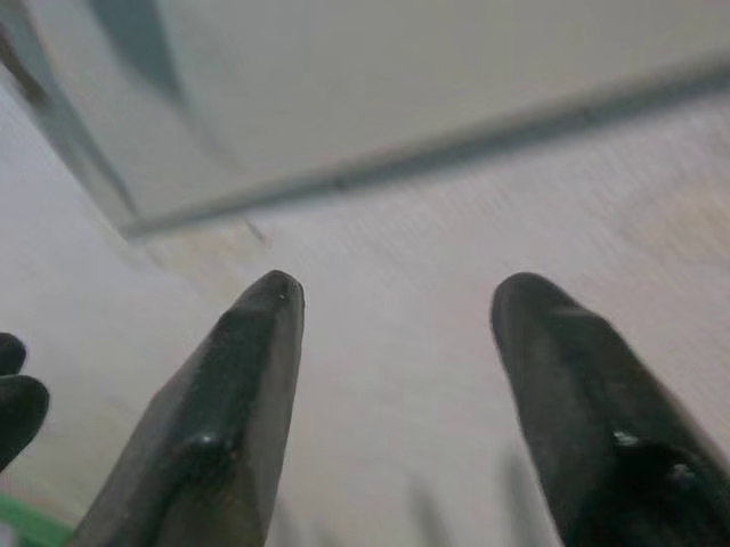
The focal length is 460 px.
the spot at pixel (627,284) depth value	15 centimetres
viewer distance to the spot at pixel (405,235)	17 centimetres
Distance (the spot at pixel (497,41), the spot at pixel (421,185))	5 centimetres
the spot at pixel (421,185) camera depth	15 centimetres
distance from camera to the spot at pixel (497,41)	11 centimetres
